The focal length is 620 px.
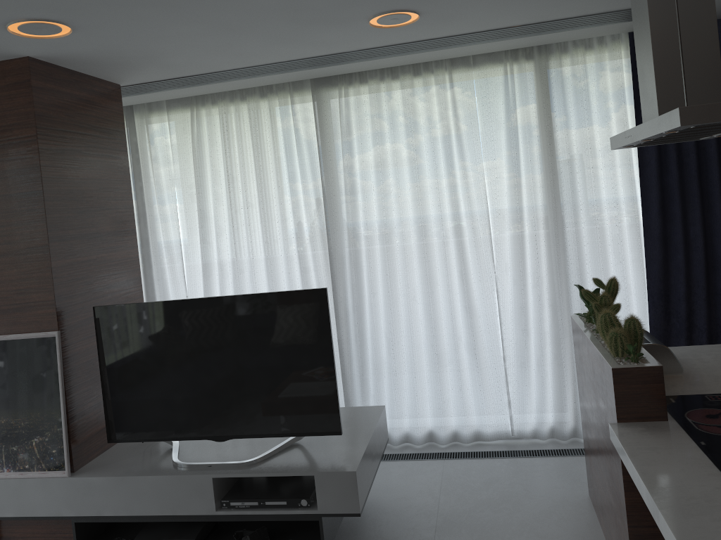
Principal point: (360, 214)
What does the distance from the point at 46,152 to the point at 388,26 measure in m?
1.82

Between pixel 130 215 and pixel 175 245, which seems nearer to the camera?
pixel 130 215

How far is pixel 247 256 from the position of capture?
4456mm

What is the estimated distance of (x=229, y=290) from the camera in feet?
14.8

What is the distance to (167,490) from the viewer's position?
2891mm

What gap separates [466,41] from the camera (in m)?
3.61

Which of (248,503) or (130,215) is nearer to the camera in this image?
(248,503)

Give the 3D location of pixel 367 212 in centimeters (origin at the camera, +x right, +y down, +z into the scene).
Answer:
(5, -1, 423)

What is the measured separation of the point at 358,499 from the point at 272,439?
0.67 metres

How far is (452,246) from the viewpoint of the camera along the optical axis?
4.16m

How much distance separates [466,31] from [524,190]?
3.90 ft

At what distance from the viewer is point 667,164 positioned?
3.84m

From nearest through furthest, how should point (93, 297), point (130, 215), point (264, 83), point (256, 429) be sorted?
1. point (256, 429)
2. point (93, 297)
3. point (130, 215)
4. point (264, 83)

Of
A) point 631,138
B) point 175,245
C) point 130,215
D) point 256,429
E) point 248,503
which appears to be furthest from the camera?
point 175,245

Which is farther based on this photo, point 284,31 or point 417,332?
point 417,332

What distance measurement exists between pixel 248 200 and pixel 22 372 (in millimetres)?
1837

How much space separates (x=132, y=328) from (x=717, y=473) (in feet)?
8.40

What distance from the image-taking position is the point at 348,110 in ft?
13.9

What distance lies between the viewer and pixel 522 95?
4025 millimetres

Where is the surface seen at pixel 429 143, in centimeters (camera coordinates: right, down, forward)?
(46, -47, 416)

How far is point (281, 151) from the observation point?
4.39m

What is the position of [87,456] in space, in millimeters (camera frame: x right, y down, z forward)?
(-1383, 1229, 3153)

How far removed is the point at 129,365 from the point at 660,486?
243 centimetres
